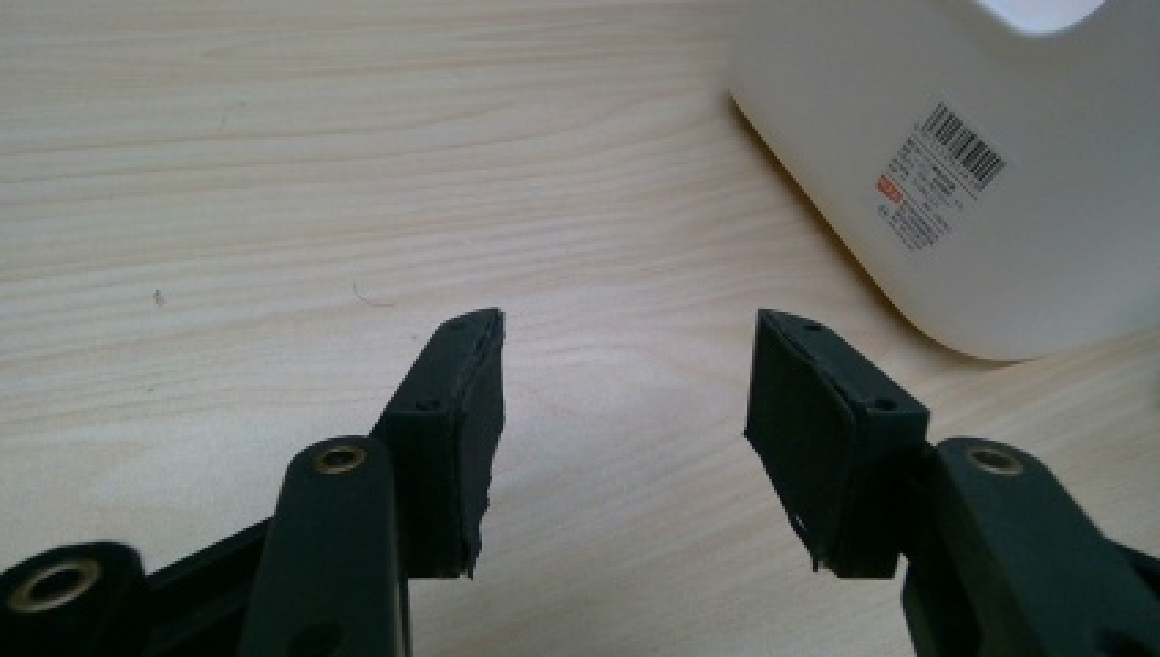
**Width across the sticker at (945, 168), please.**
approx. 1.3 in

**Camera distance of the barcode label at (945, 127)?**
approx. 6.0 in

